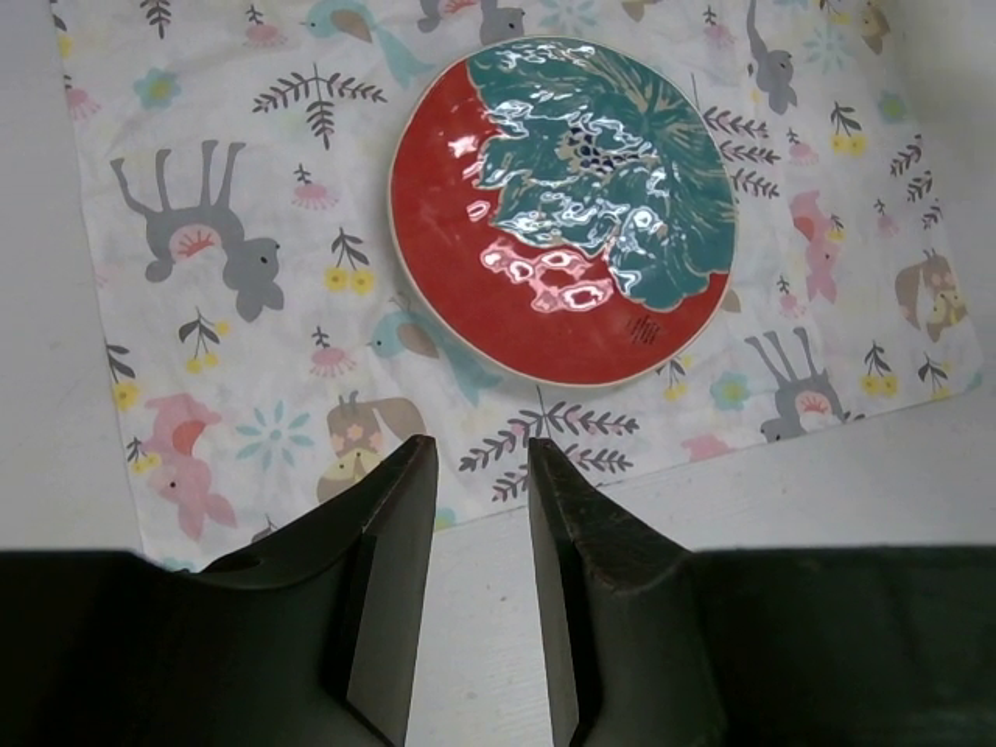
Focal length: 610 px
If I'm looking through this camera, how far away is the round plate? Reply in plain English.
Approximately 0.374 m.
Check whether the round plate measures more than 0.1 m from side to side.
yes
